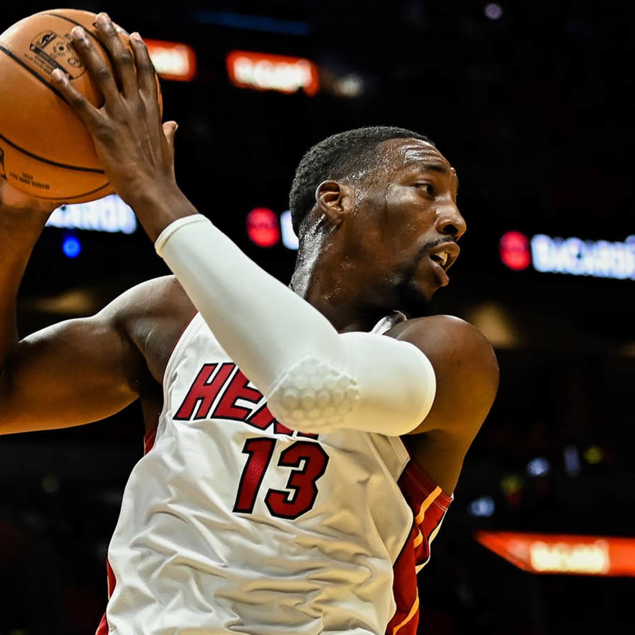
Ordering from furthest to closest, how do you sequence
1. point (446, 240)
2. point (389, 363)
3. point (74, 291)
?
point (74, 291)
point (446, 240)
point (389, 363)

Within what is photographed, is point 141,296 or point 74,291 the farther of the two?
point 74,291

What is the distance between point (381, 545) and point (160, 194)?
837 millimetres

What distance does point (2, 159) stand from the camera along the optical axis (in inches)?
88.2

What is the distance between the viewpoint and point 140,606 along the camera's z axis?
2217 mm

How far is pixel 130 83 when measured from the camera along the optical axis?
2.12 metres

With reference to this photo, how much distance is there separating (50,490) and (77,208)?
226 centimetres

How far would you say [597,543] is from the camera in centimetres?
924

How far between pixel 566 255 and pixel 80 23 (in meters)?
8.12

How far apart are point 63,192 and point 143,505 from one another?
0.67 m

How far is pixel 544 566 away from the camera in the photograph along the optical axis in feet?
29.6

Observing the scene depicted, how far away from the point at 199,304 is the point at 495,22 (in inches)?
383

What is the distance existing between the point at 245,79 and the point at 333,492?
8.04 meters

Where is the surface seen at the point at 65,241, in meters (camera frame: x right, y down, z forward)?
(-1.88, -0.57, 8.38)

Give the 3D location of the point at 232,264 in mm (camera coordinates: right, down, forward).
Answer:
(-150, -94, 1985)

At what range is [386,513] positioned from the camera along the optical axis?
2.33 meters

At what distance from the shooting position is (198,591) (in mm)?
2168

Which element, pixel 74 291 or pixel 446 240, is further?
pixel 74 291

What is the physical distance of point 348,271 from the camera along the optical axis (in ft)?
8.73

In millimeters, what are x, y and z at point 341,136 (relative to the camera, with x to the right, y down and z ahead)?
(63, -473, 2938)

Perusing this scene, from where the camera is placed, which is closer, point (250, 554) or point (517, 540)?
point (250, 554)

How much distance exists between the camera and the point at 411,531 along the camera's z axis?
7.77ft

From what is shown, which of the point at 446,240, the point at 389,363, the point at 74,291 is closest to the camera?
the point at 389,363
